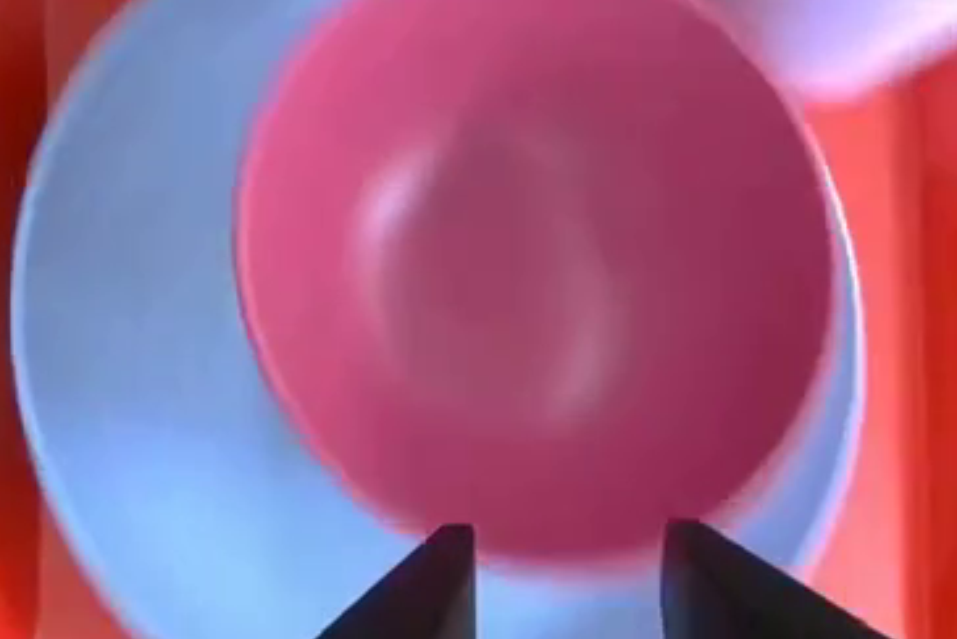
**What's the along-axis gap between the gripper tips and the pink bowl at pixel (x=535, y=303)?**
152mm

